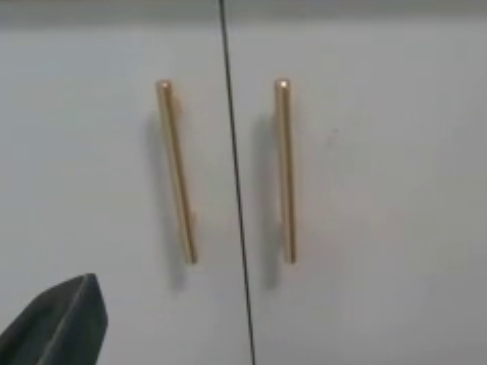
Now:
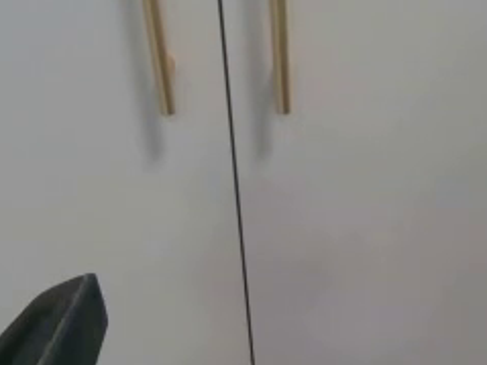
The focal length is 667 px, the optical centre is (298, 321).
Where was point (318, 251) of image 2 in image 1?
[320, 360]
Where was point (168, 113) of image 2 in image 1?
[191, 261]
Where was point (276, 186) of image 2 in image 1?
[283, 310]
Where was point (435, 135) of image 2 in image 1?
[422, 271]
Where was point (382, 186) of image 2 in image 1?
[376, 309]
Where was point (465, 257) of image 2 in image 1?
[450, 364]
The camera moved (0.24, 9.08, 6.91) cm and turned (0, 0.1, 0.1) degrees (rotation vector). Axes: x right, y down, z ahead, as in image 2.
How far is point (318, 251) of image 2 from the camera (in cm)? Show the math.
In image 1: (320, 360)
Lens distortion: small
Corrected for the turn = (320, 360) rotated by (0, -0.1, -0.1) degrees = (319, 360)
Shift in y = 360 - 251 = 109 px
Pixels from centre = 360 - 321 = 39 px
Depth = (focal length * move down - pixels from centre * move ahead) / shift = (667 * 9.08 - 39 * 6.91) / 109 = (6056.36 - 269.49) / 109 = 5786.87 / 109 = 53.1 cm
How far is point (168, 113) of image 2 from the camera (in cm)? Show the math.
In image 1: (191, 261)
Lens distortion: small
Corrected for the turn = (191, 261) rotated by (0, -0.1, -0.1) degrees = (190, 261)
Shift in y = 261 - 113 = 148 px
Pixels from centre = 261 - 321 = -60 px
Depth = (focal length * move down - pixels from centre * move ahead) / shift = (667 * 9.08 - (-60) * 6.91) / 148 = (6056.36 - (-414.6)) / 148 = 6470.96 / 148 = 43.7 cm
